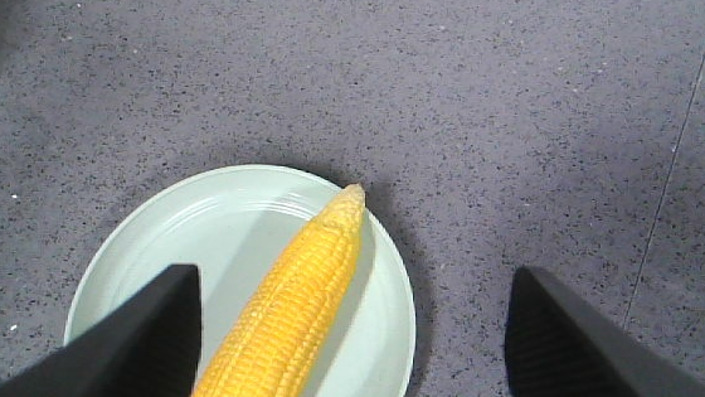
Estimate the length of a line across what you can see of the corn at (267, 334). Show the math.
Real size ≈ 4.5 cm
Endpoints: (238, 320), (314, 356)
Apparent size = sqrt((314 - 238)^2 + (356 - 320)^2) = 84 px
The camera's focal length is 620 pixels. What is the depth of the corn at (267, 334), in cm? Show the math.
Depth = focal length * real size / apparent size = 620 * 4.5 / 84 = 33.2 cm
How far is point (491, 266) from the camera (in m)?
0.388
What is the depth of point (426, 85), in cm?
45.3
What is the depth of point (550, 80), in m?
0.451
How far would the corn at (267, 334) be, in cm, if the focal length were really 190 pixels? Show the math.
Depth = focal length * real size / apparent size = 190 * 4.5 / 84 = 10.2 cm
